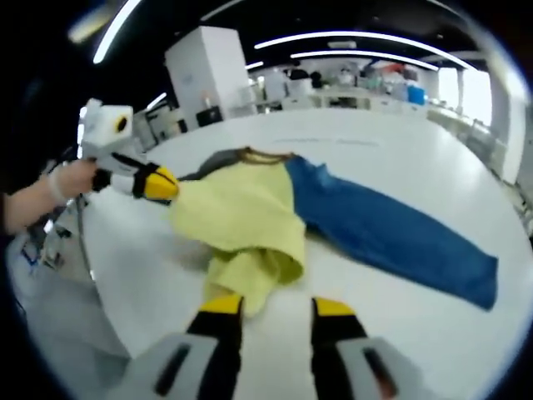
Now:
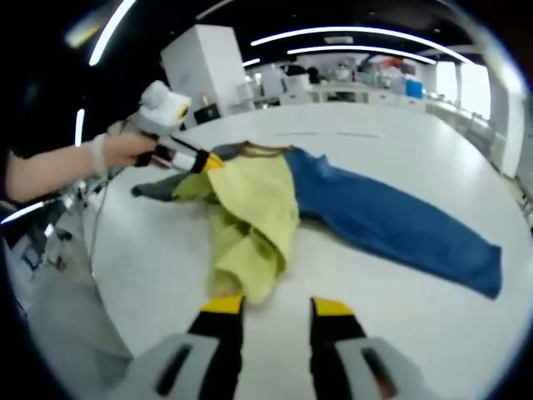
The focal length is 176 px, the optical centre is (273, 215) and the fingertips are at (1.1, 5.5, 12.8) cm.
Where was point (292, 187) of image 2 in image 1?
[292, 196]
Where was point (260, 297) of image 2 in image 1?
[257, 306]
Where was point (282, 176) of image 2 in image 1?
[282, 184]
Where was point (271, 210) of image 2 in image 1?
[271, 219]
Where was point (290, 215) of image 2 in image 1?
[290, 224]
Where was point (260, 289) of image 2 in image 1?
[257, 298]
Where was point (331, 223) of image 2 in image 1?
[330, 234]
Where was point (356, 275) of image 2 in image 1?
[353, 286]
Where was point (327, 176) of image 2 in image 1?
[327, 185]
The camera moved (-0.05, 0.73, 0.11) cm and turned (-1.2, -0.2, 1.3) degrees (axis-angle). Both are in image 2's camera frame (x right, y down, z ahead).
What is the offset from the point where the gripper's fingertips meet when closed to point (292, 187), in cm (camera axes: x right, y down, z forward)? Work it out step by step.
Match in image 1: (292, 196)
Lens distortion: small
With the camera's turn undone = (292, 196) rotated by (1.2, 0.2, -1.3) degrees = (292, 192)
Shift in y = 192 - 187 = 5 px, too small to triangulate
Estimated depth: about 25.3 cm
Right of the camera = (x - centre x) * depth / focal length = (292 - 273) * 25.3 / 176 = 2.7 cm
Down from the camera = (y - centre y) * depth / focal length = (187 - 215) * 25.3 / 176 = -4.0 cm
Offset = (right, down, depth) - fingertips = (2.7, -4.0, 25.3) - (1.1, 5.5, 12.8) = (1.6, -9.5, 12.5) cm
Between the fingers? no
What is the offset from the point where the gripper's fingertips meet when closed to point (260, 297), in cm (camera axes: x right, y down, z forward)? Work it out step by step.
Match in image 1: (257, 306)
Lens distortion: small
With the camera's turn undone = (257, 306) rotated by (1.2, 0.2, -1.3) degrees = (260, 302)
Shift in y = 302 - 297 = 5 px, too small to triangulate
Estimated depth: about 13.5 cm
Right of the camera: about -1.1 cm
Down from the camera: about 6.8 cm
Offset = (right, down, depth) - fingertips = (-1.1, 6.8, 13.5) - (1.1, 5.5, 12.8) = (-2.2, 1.3, 0.7) cm
Between the fingers? maybe
